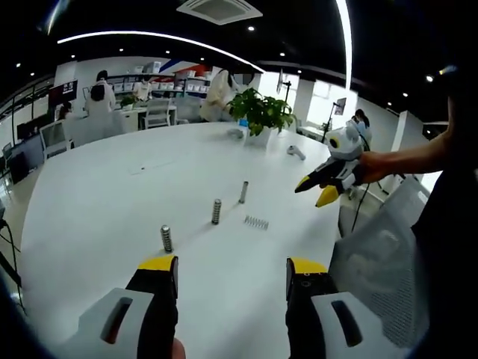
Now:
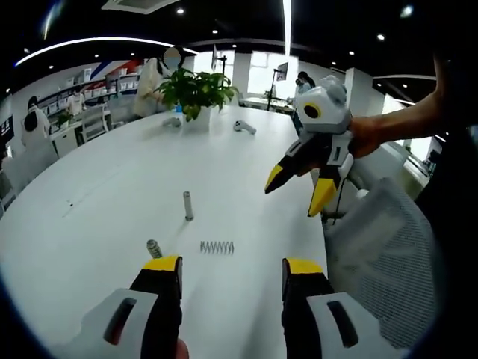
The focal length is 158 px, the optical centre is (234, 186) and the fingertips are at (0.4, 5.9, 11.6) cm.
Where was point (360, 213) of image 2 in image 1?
[365, 228]
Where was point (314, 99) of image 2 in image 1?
[336, 134]
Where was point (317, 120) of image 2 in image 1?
[336, 149]
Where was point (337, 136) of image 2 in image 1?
[348, 162]
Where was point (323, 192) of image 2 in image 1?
[326, 192]
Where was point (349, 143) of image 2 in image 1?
[355, 167]
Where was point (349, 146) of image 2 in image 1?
[353, 169]
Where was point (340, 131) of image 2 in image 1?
[350, 159]
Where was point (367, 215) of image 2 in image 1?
[371, 230]
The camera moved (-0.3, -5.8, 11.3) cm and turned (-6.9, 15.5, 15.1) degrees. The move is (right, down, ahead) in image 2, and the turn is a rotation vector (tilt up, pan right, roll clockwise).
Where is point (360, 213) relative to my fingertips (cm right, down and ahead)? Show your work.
Match in image 1: (365, 228)
Lens distortion: too large to triangulate
Depth by eye: about 20.9 cm
Right of the camera: about 22.0 cm
Down from the camera: about 4.7 cm
From the fingertips = (right, down, depth) - fingertips = (22.0, 4.7, 20.9) - (0.4, 5.9, 11.6) = (21.6, -1.2, 9.3) cm
Between the fingers? no
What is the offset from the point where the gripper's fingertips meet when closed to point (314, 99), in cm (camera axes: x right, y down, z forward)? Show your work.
Match in image 1: (336, 134)
Lens distortion: too large to triangulate
Depth by eye: about 16.9 cm
Right of the camera: about 10.8 cm
Down from the camera: about -11.8 cm
From the fingertips = (right, down, depth) - fingertips = (10.8, -11.8, 16.9) - (0.4, 5.9, 11.6) = (10.4, -17.7, 5.3) cm
Between the fingers? no
